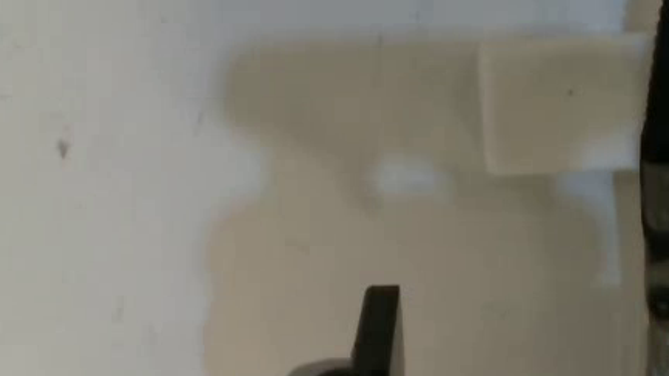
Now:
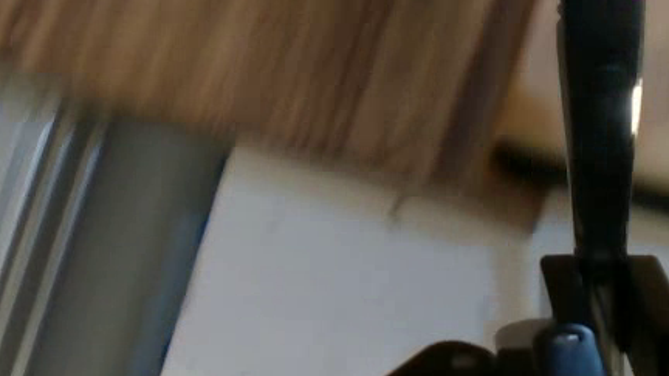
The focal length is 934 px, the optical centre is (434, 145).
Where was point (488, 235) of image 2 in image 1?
out of view
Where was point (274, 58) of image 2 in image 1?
out of view
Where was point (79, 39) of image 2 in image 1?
out of view
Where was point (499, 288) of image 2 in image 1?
out of view
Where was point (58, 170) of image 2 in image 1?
out of view
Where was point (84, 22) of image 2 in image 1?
out of view
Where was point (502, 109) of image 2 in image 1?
out of view
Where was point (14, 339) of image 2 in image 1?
out of view
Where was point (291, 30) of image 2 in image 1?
out of view
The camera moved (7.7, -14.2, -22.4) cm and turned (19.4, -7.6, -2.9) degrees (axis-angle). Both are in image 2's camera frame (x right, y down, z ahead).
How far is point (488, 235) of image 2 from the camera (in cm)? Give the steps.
Same point in image 1: out of view, so can't triangulate
Depth by eye ≈ 46.0 cm
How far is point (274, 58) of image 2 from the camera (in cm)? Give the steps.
Same point in image 1: out of view, so can't triangulate
Depth by eye ≈ 37.8 cm
